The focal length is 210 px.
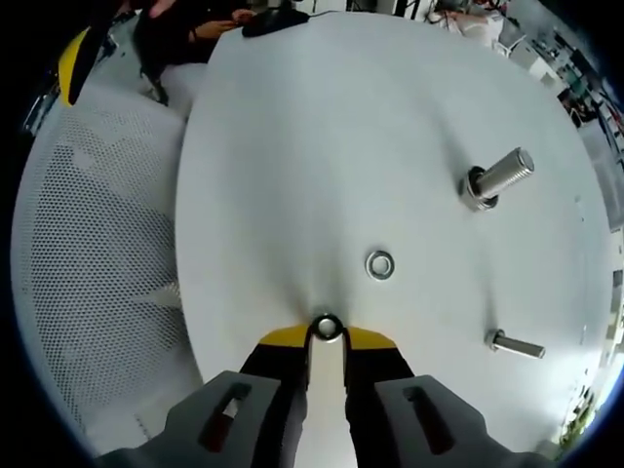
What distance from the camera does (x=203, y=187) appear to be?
0.143 metres

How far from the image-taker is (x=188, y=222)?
0.454 ft

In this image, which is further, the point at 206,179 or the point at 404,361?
the point at 206,179

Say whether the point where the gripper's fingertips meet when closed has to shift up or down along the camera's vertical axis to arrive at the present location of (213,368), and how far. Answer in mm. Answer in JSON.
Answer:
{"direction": "down", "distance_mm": 35}

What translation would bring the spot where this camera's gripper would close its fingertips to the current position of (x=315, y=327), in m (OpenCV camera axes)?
(-0.007, -0.006, -0.004)

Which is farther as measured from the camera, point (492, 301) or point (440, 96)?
point (440, 96)

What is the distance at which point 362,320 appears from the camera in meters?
0.122

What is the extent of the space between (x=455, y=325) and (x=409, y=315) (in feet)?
0.139

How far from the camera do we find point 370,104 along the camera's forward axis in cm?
15.3

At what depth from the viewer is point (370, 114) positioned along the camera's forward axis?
15.1cm

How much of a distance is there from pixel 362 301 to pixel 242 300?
78mm

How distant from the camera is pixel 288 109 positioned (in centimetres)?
15.4

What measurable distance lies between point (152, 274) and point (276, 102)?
0.606ft

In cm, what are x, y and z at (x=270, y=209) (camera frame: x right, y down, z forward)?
(-3.4, -2.0, 13.7)

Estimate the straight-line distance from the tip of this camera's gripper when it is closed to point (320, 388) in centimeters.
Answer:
4.2

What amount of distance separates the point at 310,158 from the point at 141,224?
15.5cm

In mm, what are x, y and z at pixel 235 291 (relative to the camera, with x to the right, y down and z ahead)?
(-57, 36, 128)

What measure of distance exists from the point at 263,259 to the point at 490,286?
177 millimetres

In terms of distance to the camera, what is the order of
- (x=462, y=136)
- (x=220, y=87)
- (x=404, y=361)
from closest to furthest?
1. (x=404, y=361)
2. (x=462, y=136)
3. (x=220, y=87)

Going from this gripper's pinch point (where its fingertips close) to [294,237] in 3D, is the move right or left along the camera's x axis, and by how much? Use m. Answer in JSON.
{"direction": "left", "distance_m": 0.020}

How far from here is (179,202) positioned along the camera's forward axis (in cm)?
14.2

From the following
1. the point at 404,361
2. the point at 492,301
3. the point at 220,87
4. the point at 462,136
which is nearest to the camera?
the point at 404,361

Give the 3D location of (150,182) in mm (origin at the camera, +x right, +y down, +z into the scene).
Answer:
(-157, -51, 139)

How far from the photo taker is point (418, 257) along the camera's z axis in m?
0.128

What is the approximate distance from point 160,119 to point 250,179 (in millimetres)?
134

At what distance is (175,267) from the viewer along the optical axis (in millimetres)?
136

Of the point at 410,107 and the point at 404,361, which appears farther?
the point at 410,107
